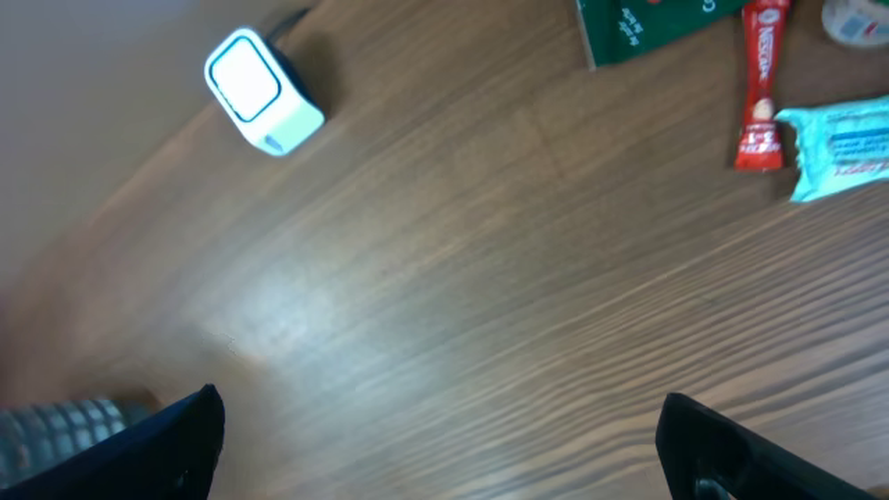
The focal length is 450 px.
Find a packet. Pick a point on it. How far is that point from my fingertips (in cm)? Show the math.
Where the fingertips would meet: pixel (439, 414), depth ~ 9.5 cm
Packet: pixel (843, 129), depth ~ 35.3 cm
Forward = object depth - fingertip depth = 35.3 - 9.5 = 25.8 cm
Right of the fingertips ~ 31.9 cm
Down from the fingertips ~ -12.9 cm
Total distance = sqrt(forward**2 + right**2 + down**2) = sqrt(25.8**2 + 31.9**2 + (-12.9)**2) = 43.0 cm
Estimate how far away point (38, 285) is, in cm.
78.0
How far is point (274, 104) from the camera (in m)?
0.527
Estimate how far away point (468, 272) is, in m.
0.490
